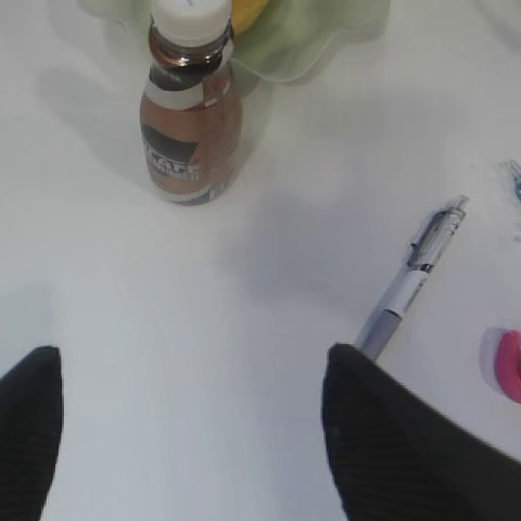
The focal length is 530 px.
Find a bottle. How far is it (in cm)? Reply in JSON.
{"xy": [190, 100], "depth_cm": 25.2}
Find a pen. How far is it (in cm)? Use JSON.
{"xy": [429, 246], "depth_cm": 33.8}
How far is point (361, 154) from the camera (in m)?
0.367
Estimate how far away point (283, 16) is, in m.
0.400
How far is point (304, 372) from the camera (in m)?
0.324
